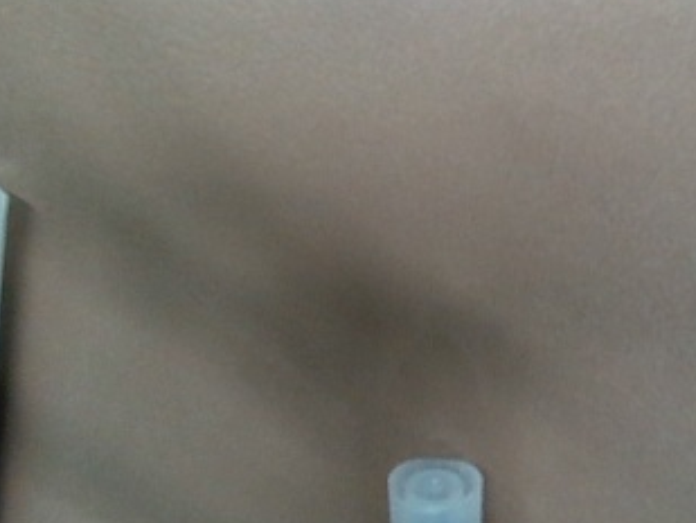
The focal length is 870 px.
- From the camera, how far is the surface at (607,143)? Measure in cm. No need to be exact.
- 13 centimeters.
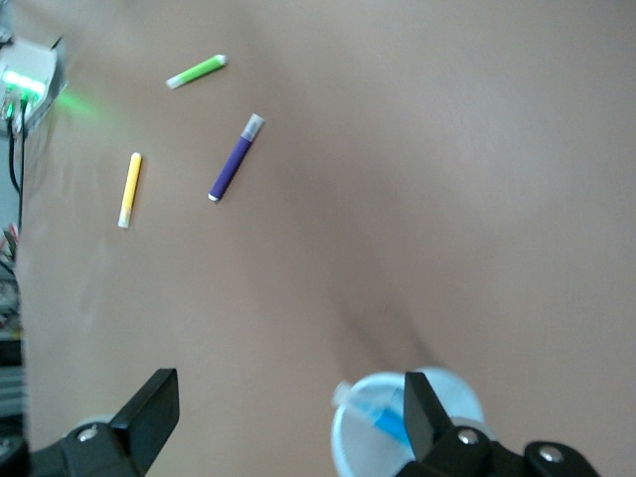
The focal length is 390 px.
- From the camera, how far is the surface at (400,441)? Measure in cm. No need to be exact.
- 34 centimeters.
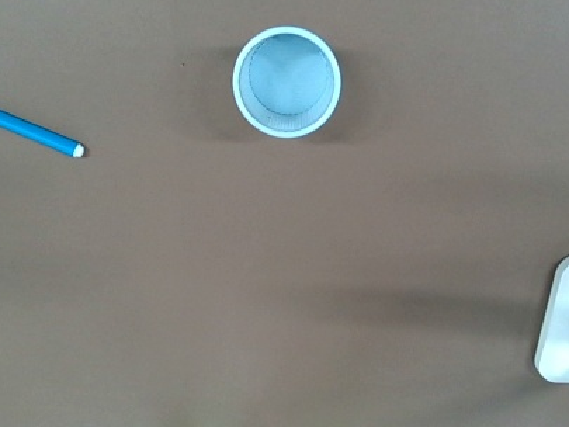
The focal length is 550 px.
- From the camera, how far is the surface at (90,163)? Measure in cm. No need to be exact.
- 58 centimeters.
